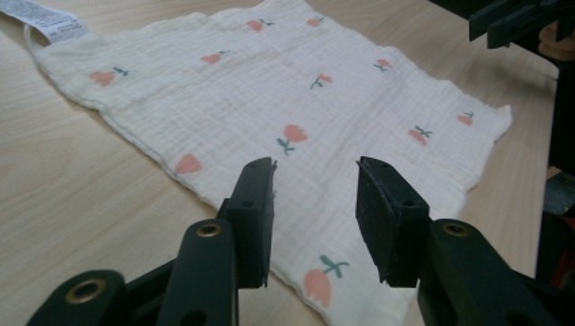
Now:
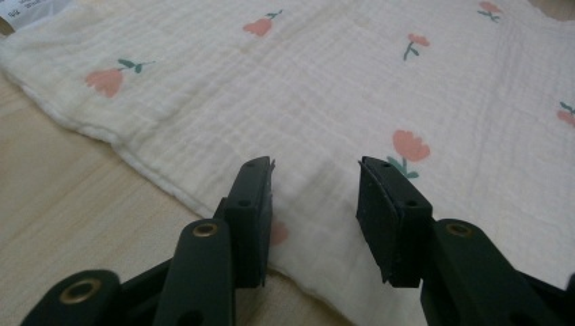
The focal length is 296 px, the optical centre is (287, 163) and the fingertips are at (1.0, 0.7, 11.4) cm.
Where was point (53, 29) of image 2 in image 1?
[75, 46]
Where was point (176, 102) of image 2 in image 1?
[146, 94]
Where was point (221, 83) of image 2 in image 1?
[178, 87]
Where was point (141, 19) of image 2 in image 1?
[134, 46]
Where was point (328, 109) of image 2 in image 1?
[247, 109]
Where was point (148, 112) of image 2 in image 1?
[126, 96]
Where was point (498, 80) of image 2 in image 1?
[371, 106]
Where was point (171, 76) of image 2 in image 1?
[146, 80]
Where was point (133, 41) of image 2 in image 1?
[126, 58]
